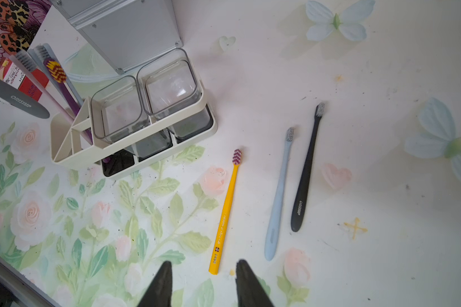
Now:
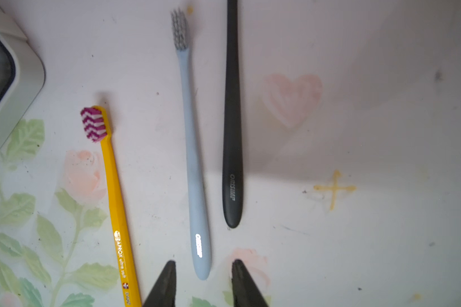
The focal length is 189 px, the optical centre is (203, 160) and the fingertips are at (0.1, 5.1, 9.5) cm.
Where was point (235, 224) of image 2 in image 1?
[296, 231]
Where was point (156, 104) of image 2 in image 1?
[267, 159]
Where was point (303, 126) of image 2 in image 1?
[341, 190]
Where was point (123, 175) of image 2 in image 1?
[237, 186]
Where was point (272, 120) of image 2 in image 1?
[325, 182]
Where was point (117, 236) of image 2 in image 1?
[223, 218]
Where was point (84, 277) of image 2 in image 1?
[185, 240]
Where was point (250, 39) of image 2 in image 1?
[320, 146]
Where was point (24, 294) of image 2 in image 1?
[136, 241]
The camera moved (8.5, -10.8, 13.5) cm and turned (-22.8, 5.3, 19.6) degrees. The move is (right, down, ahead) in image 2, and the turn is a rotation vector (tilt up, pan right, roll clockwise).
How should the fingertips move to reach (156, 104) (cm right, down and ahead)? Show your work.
Match in image 1: (267, 159)
Lens distortion: small
Corrected for the turn = (267, 159) rotated by (22.8, -5.3, -19.6) degrees = (236, 61)
Disparity in x = 236 - 156 = 80 px
Pixels from centre = 236 - 203 = 33 px
Depth = (focal length × move right - pixels from centre × move ahead) / disparity = (189 × 8.5 - 33 × 13.5) / 80 = (1606.5 - 445.5) / 80 = 1161 / 80 = 14.5 cm
Right of the camera ≈ -3.6 cm
Down from the camera ≈ -4.0 cm
Offset = (right, down, depth) - fingertips = (-3.6, -4.0, 14.5) - (0.1, 5.1, 9.5) = (-3.7, -9.1, 5.0) cm
Between the fingers? no
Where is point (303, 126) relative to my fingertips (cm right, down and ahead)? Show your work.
Match in image 1: (341, 190)
Lens distortion: small, but non-square pixels can throw off triangulation
Depth by eye ≈ 12.9 cm
Right of the camera ≈ 6.9 cm
Down from the camera ≈ -2.1 cm
Offset = (right, down, depth) - fingertips = (6.9, -2.1, 12.9) - (0.1, 5.1, 9.5) = (6.8, -7.2, 3.4) cm
Between the fingers? no
